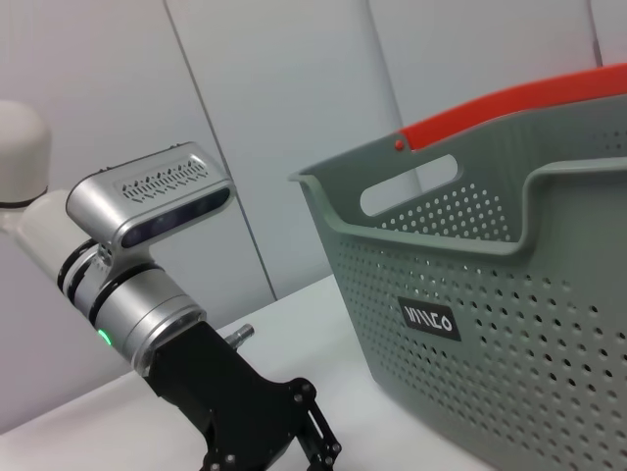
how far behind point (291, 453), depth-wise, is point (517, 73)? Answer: 14.4 cm
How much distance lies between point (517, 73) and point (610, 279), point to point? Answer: 43.0 cm
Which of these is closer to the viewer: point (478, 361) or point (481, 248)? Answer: Point (481, 248)
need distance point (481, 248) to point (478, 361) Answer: 8.2 cm
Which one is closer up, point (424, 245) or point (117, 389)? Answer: Point (424, 245)
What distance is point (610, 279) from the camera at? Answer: 23.6 cm
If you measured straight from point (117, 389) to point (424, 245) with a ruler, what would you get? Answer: 52.8 cm
